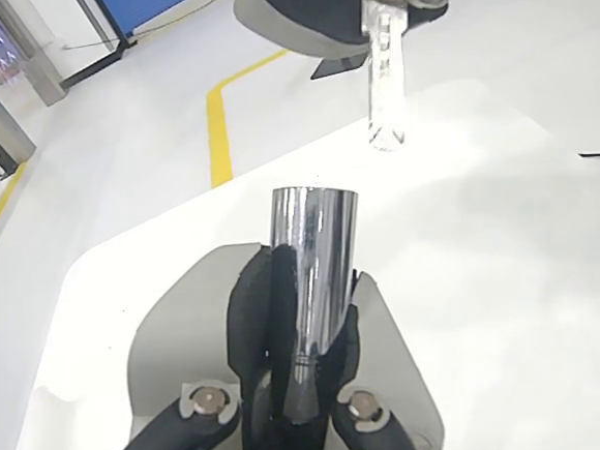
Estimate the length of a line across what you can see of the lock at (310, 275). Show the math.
True size ≈ 5.2 cm
Edge pixels: (304, 422), (315, 186)
Apparent size = √((315 - 304)² + (422 - 186)²) = 236 px
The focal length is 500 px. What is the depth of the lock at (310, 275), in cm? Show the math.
Depth = focal length × true size / apparent size = 500 × 5.2 / 236 = 11.0 cm
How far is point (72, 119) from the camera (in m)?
4.042
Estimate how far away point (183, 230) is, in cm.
64.6
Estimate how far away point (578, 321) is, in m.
0.329
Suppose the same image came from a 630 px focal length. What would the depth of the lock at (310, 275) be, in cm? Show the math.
Depth = focal length × true size / apparent size = 630 × 5.2 / 236 = 13.9 cm
